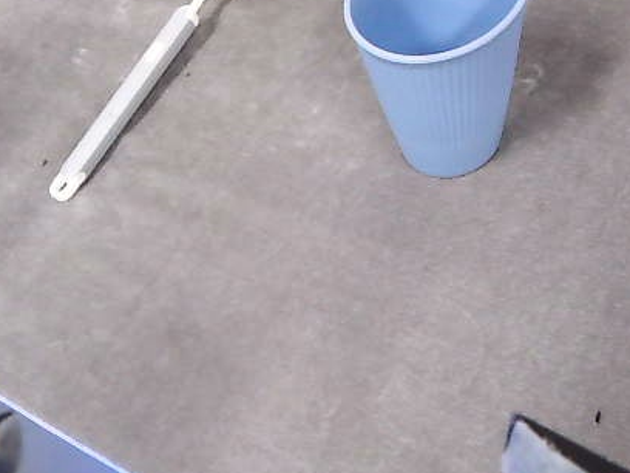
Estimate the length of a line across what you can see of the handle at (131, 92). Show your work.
True size ~ 16.9 cm
Endpoints: (55, 198), (192, 10)
Apparent size = sqrt((192 - 55)**2 + (198 - 10)**2) = 233 px
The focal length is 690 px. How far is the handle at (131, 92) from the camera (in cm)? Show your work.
Distance = focal length * true size / apparent size = 690 * 16.9 / 233 = 50.0 cm
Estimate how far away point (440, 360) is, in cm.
35.0
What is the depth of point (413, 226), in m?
0.388
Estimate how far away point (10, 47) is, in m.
0.570
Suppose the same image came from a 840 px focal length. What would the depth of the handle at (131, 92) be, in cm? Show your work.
Distance = focal length * true size / apparent size = 840 * 16.9 / 233 = 60.9 cm
